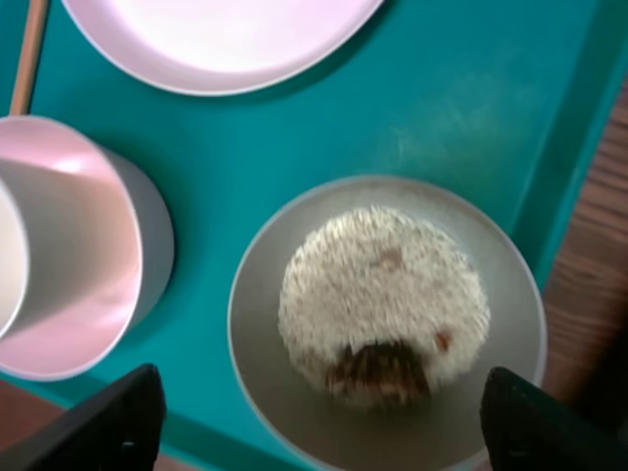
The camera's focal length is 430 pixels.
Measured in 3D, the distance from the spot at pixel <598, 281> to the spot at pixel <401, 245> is 90 mm.
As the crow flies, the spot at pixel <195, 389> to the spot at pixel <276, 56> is 179 mm.
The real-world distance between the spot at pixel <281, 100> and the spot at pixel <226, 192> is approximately 54 mm.
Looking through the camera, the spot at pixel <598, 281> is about 186 mm away.
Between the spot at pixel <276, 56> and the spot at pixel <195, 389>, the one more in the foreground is the spot at pixel <276, 56>.
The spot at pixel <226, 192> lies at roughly 220 mm from the camera.
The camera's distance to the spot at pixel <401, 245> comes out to 185 mm.
